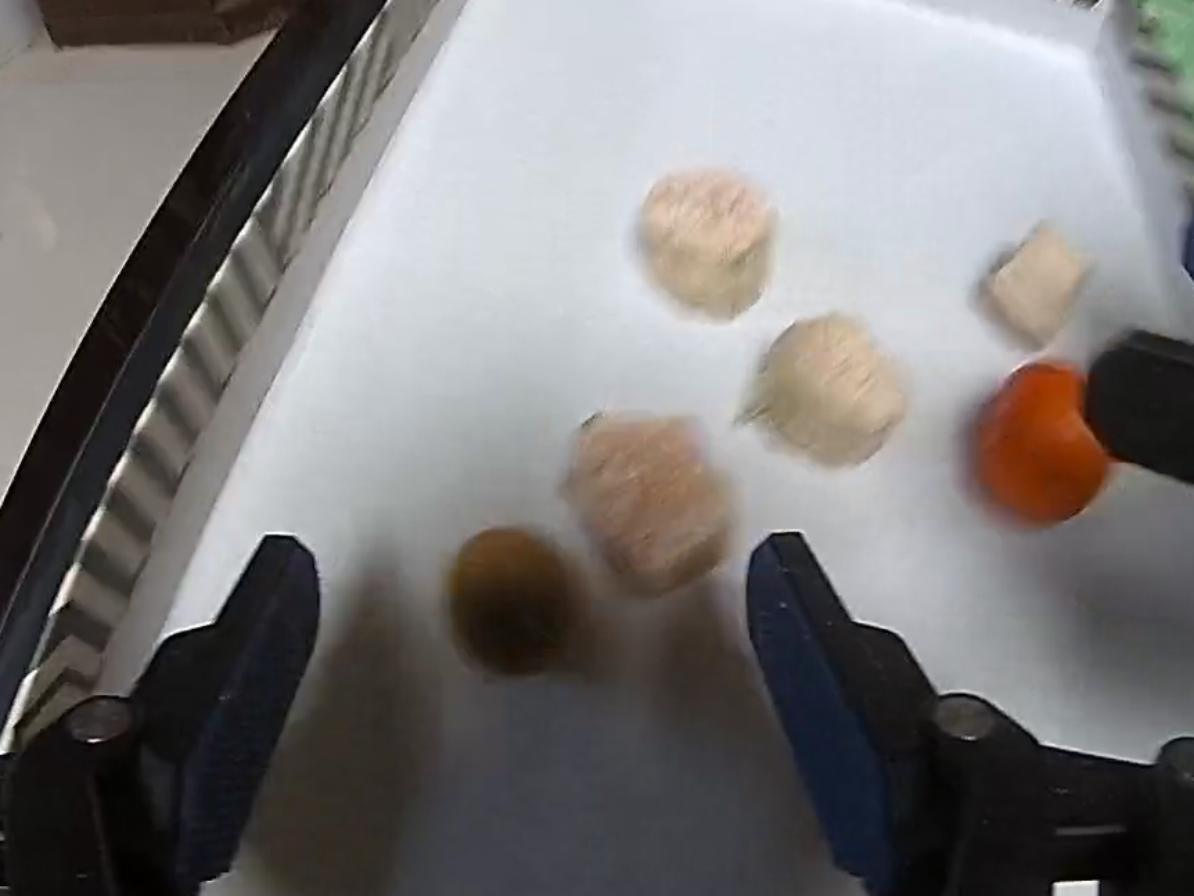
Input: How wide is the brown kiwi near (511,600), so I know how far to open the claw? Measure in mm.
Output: About 21 mm
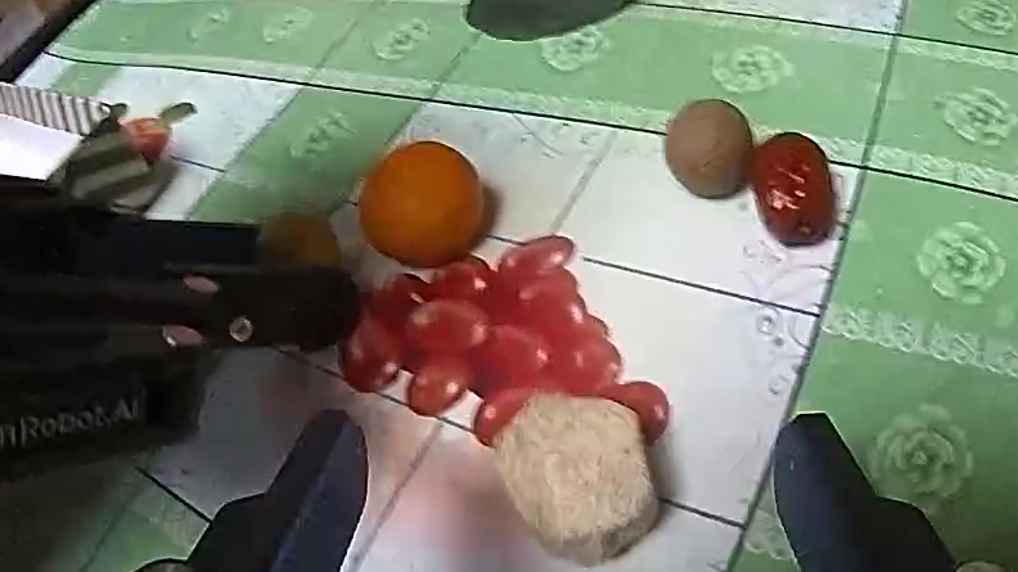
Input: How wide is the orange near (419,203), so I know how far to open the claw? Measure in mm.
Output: About 32 mm
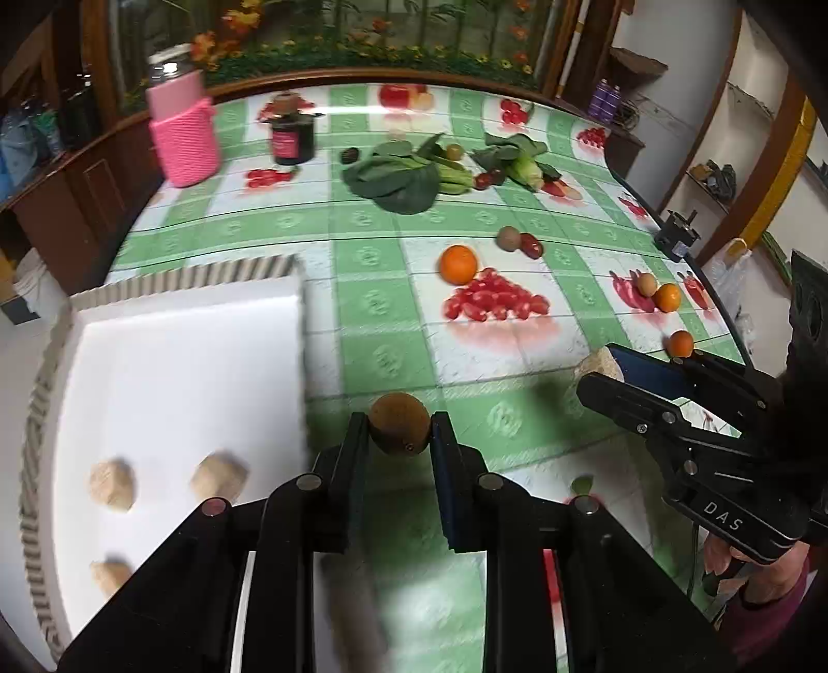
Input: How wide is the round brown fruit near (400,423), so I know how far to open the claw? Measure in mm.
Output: About 22 mm
